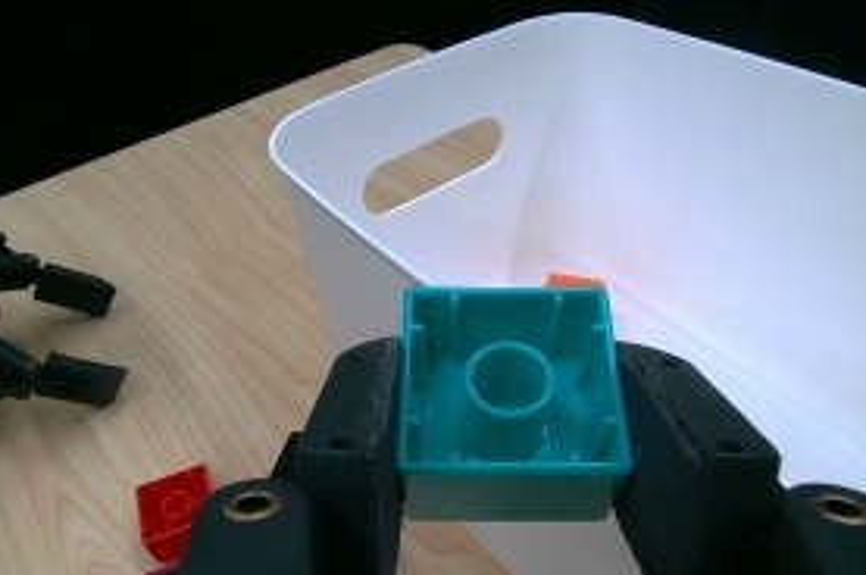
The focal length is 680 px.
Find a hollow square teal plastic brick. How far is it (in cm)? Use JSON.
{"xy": [529, 445], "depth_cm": 10.3}
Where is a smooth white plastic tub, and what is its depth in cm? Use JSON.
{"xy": [842, 242], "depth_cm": 27.2}
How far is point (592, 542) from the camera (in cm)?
19.3
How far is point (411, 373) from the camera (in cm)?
10.1
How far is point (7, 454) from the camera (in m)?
0.347
